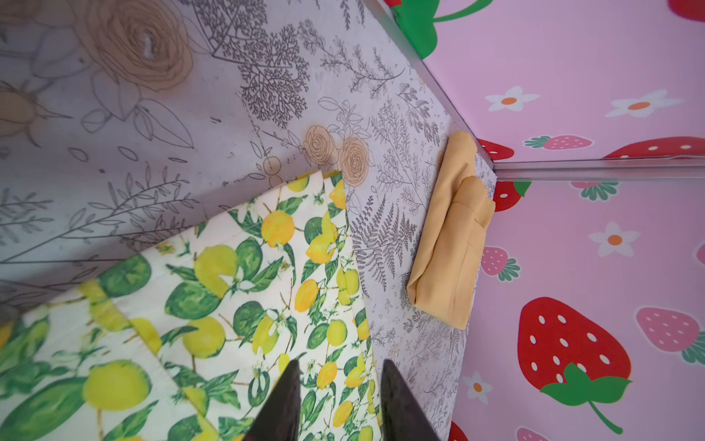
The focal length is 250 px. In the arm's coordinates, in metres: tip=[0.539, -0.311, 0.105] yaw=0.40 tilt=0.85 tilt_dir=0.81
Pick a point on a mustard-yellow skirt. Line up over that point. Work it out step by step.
Mustard-yellow skirt: at (450, 244)
Spot straight below the gripper: (246, 308)
Offset right in the image ≈ 0.254 m
Offset up in the image ≈ -0.002 m
Image right, in the arm's axes = (cos(yaw), sin(yaw)) = (cos(0.40), sin(0.40)) = (0.921, 0.389)
Image up, in the arm's axes = (-sin(yaw), cos(yaw)) = (-0.389, 0.921)
Move = offset right · image right + offset up · image up = 0.254 · (0.921, 0.389) + (-0.002) · (-0.389, 0.921) = (0.235, 0.097) m
Target = tip + move = (0.539, -0.311) + (0.235, 0.097) = (0.774, -0.214) m
Distance to move = √(0.235² + 0.097²) = 0.254 m
Already lined up (within 0.02 m)? 0.254 ≥ 0.02, so no
